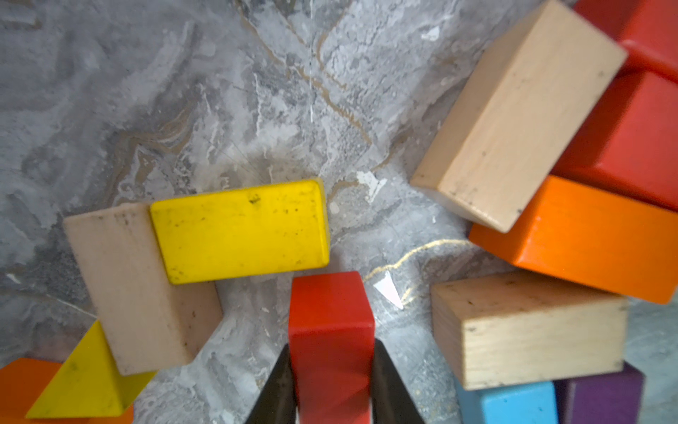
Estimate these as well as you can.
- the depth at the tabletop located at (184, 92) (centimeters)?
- 9.6 centimeters.
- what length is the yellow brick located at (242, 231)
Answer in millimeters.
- 58 millimeters.
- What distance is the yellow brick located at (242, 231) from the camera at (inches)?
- 3.1 inches.
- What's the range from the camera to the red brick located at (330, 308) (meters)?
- 0.081 meters.
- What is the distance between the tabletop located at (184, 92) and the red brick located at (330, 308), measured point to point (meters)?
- 0.098 meters.
